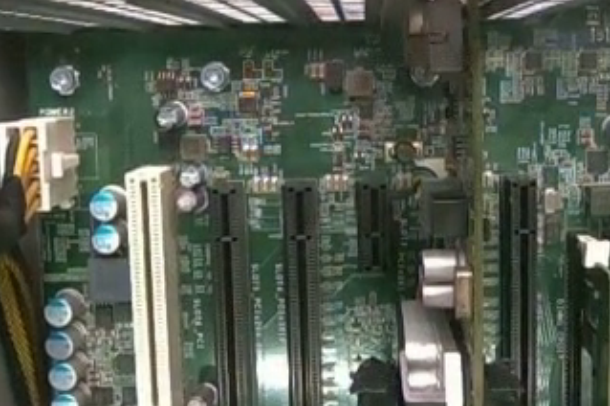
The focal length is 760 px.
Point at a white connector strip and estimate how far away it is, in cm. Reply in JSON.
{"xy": [148, 184], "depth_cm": 20.2}
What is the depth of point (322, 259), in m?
0.215
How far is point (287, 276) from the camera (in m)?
0.214
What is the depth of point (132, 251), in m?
0.202
